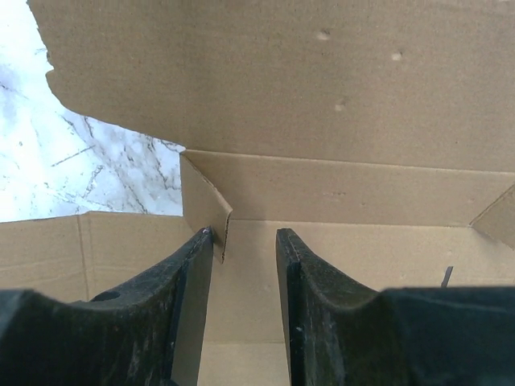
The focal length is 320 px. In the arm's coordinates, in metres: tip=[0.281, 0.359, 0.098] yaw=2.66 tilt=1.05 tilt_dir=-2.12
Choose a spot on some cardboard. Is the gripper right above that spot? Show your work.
Cardboard: pixel (348, 122)
Spot straight below the gripper: (240, 235)
Gap right in the picture ≈ 0.040 m
Gap up in the picture ≈ 0.044 m
Picture right, in the arm's axes = (cos(yaw), sin(yaw)) = (cos(2.66), sin(2.66)) = (-0.886, 0.463)
Picture up, in the arm's axes = (-sin(yaw), cos(yaw)) = (-0.463, -0.886)
Move = gap right · picture right + gap up · picture up = 0.040 · (-0.886, 0.463) + 0.044 · (-0.463, -0.886) = (-0.056, -0.020) m
Target = tip + move = (0.281, 0.359) + (-0.056, -0.020) = (0.225, 0.339) m
Length of the move = √((-0.056)² + (-0.020)²) = 0.059 m
Lined up (within 0.02 m)? 0.059 ≥ 0.02, so no
